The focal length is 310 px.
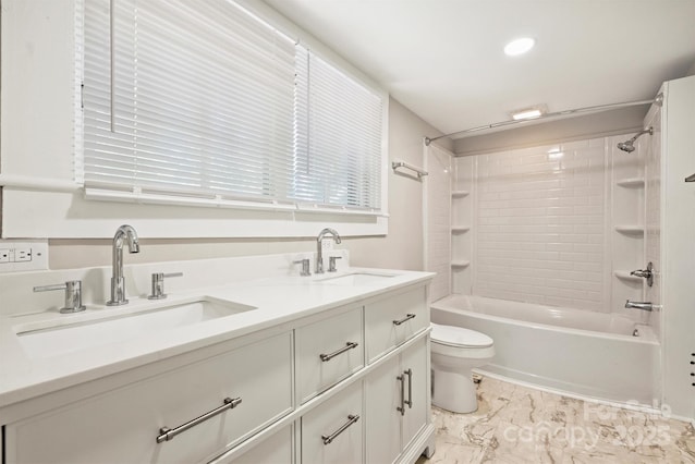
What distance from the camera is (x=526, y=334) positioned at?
8.06 ft

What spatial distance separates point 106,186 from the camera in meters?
1.00

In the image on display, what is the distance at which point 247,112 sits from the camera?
1.42 m

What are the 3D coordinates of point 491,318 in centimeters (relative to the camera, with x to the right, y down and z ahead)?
(122, 73, 263)

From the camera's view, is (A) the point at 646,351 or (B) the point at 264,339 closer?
(B) the point at 264,339

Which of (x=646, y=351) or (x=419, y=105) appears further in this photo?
(x=419, y=105)

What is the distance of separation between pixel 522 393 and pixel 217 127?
267 centimetres

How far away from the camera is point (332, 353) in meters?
1.01

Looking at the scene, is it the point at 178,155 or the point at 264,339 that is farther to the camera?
the point at 178,155

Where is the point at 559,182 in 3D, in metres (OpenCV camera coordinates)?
(2.12, -0.50, 3.10)

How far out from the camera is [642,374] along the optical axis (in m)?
2.09

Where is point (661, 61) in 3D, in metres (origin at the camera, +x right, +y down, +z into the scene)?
(2.04, -1.11, 2.01)

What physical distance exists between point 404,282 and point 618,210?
2673mm

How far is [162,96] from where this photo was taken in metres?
1.15

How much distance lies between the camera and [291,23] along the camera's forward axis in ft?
5.37

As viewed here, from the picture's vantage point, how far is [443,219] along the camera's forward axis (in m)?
3.44

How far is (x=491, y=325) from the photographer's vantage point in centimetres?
260

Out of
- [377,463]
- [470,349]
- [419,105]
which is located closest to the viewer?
[377,463]

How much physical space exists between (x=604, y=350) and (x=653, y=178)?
1.35 metres

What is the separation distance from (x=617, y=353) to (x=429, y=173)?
6.58 ft

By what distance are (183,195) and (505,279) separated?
329cm

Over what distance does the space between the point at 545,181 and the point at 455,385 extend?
2290 mm

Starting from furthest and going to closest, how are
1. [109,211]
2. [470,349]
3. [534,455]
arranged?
[470,349], [534,455], [109,211]
